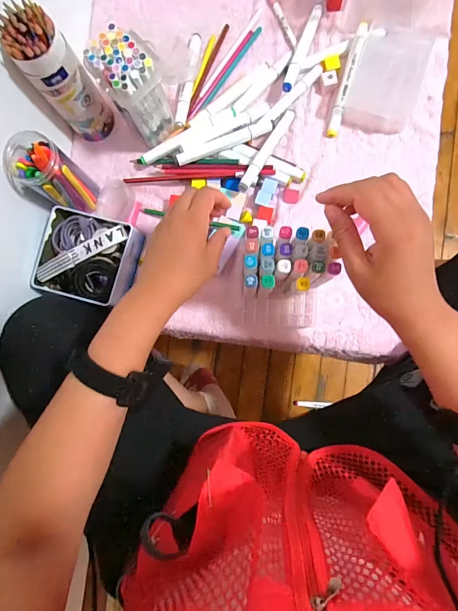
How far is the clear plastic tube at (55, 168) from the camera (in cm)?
45.8
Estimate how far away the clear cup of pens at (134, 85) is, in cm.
45.7
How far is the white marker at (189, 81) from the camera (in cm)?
51.1
